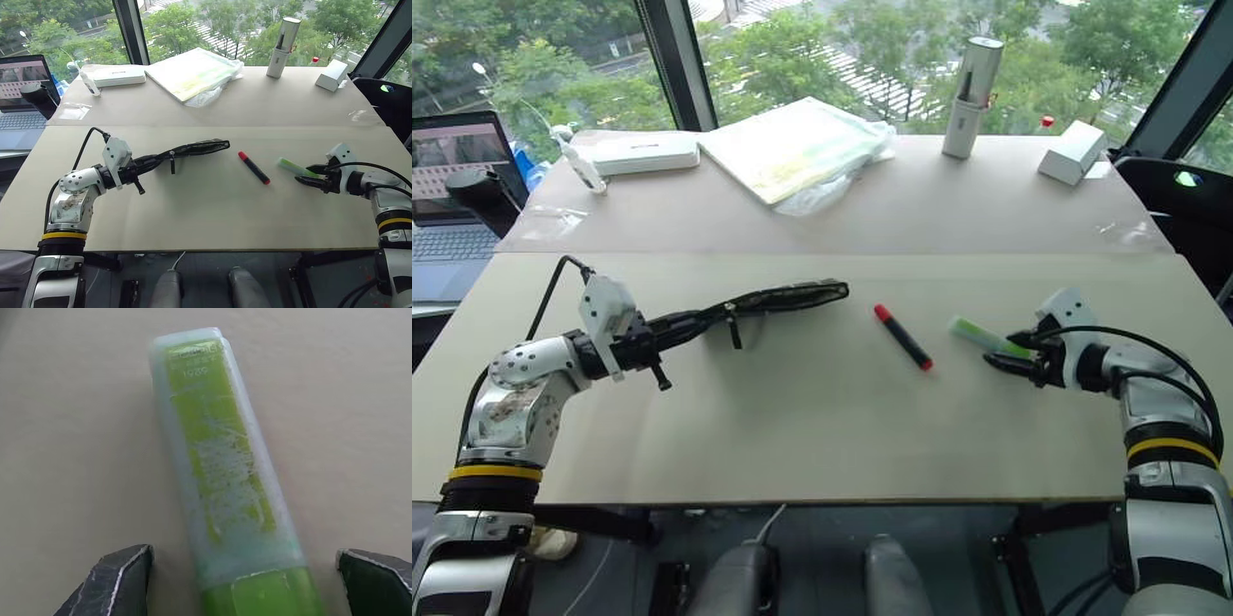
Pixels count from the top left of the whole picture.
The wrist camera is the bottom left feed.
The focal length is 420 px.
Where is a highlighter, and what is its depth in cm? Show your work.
Location: (236, 547)
Endpoints: (193, 555), (293, 523)
Size in pixels = √((293 - 193)² + (555 - 523)²) = 105 px
Actual size ≈ 2.4 cm
Depth = focal length × actual size / size in pixels = 420 × 2.4 / 105 = 9.6 cm
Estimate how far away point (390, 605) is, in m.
0.079
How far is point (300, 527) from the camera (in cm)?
10.6
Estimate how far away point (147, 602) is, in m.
0.099
